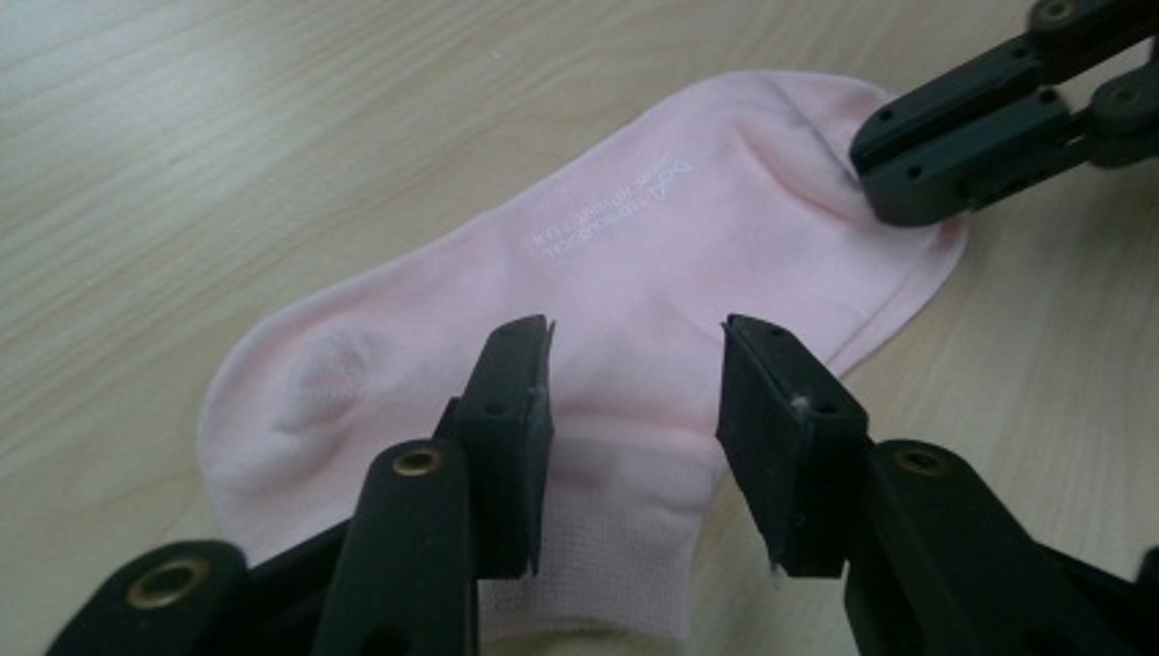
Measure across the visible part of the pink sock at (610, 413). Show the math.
Physical size ≈ 9.3 cm
Edges: (497, 208), (690, 557)
Size in the image = √((690 − 497)² + (557 − 208)²) = 399 px
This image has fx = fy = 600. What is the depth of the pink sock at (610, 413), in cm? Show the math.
Distance from the camera = focal length × physical size / size in the image = 600 × 9.3 / 399 = 14.0 cm
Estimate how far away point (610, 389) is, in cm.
11.6
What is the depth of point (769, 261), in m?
0.148
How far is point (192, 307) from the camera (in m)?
0.134
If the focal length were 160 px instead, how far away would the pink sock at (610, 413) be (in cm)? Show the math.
Distance from the camera = focal length × physical size / size in the image = 160 × 9.3 / 399 = 3.7 cm
